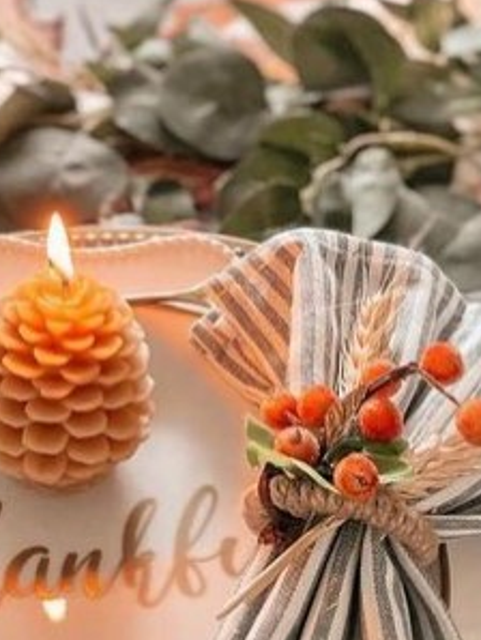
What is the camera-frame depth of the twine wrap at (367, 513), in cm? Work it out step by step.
Edge pixels: (270, 482), (441, 545)
Real size across the view ≈ 5.1 cm
Apparent size = √((441 - 270)² + (545 - 482)²) = 182 px
Focal length ≈ 1480 px
Depth = focal length · real size / apparent size = 1480 · 5.1 / 182 = 41.5 cm
